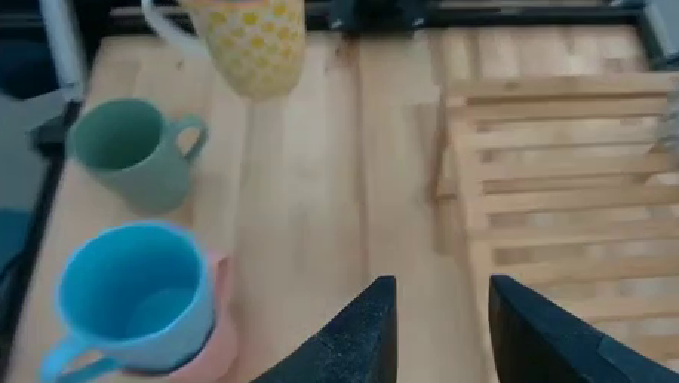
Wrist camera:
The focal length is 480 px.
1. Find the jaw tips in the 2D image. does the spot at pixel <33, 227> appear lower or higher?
Higher.
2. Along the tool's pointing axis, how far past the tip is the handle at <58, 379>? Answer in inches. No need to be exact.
6
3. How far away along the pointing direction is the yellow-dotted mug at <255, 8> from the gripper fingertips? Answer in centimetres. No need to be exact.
25
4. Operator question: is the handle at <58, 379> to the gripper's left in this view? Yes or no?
Yes.
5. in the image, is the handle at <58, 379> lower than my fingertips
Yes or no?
Yes.
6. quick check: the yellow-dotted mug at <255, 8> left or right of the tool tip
left
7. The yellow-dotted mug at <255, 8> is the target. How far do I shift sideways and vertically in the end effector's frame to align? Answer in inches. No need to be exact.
left by 4, then up by 3
